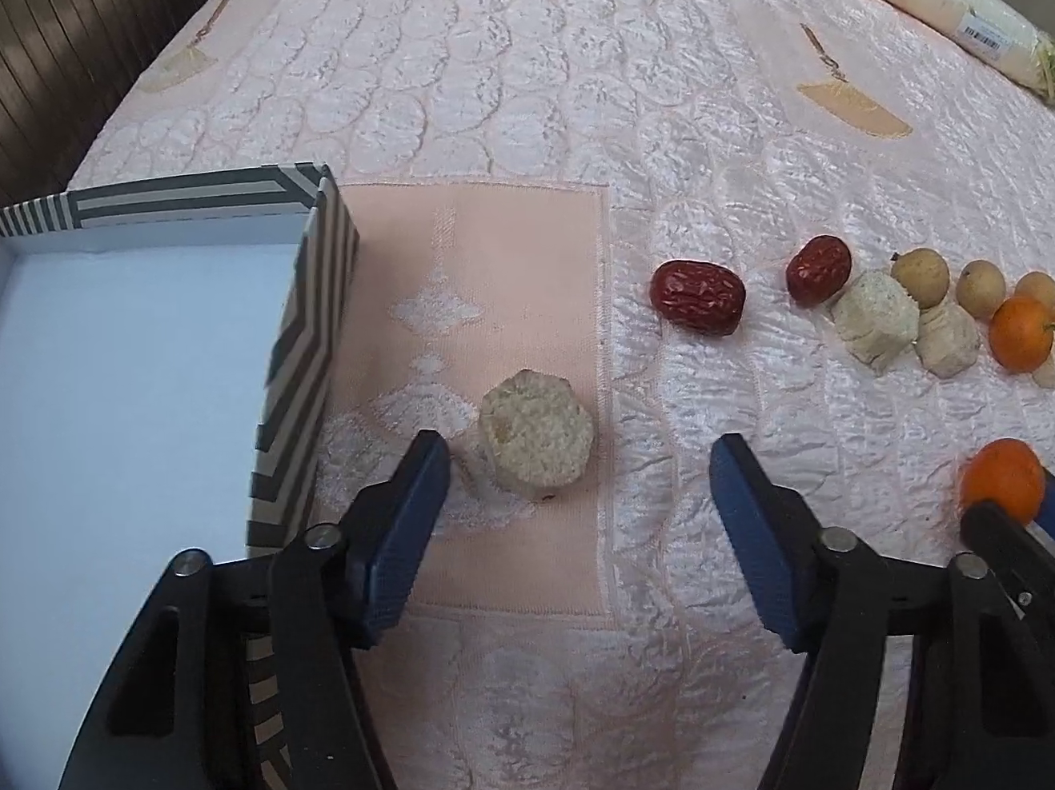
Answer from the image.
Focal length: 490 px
I need the width of the dark red fruit at [693, 294]. In cm, please.
Answer:
1.9 centimeters
How long is the dark red fruit at [693, 294], measured along its longest visible side? In cm, please.
Answer:
2.7 centimeters
